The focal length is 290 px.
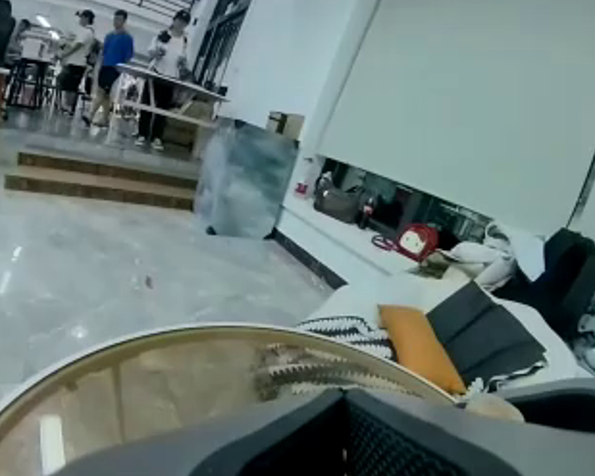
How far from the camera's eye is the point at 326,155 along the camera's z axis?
208.8 centimetres

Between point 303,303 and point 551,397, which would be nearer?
point 551,397

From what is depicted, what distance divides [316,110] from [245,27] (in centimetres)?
230.1

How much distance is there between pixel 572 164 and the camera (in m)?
0.926

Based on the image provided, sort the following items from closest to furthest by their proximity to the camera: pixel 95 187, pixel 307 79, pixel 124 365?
1. pixel 124 365
2. pixel 95 187
3. pixel 307 79

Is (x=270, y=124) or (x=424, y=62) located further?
(x=270, y=124)

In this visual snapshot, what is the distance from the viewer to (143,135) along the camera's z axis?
10.029 ft

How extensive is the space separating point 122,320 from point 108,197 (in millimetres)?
1393

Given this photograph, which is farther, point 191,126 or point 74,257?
point 191,126

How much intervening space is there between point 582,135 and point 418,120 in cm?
87.8

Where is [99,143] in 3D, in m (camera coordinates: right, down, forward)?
(-1.818, -0.854, 2.383)

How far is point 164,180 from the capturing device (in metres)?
2.427

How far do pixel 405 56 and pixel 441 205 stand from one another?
1003mm

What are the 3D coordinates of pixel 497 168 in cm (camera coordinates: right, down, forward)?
(96.6, -35.0, 119.8)

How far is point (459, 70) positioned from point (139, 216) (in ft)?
7.122

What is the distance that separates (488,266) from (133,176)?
2.549 meters

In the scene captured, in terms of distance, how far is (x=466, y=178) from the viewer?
4.325ft

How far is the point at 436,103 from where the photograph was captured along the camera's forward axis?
57.42 inches

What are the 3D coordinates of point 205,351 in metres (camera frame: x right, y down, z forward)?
(-0.121, 0.145, 0.356)

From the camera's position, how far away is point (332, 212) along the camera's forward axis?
183.9 centimetres

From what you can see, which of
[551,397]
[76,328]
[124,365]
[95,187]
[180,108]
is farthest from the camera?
[180,108]

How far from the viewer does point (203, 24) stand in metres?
5.591

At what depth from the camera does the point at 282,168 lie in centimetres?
207.0
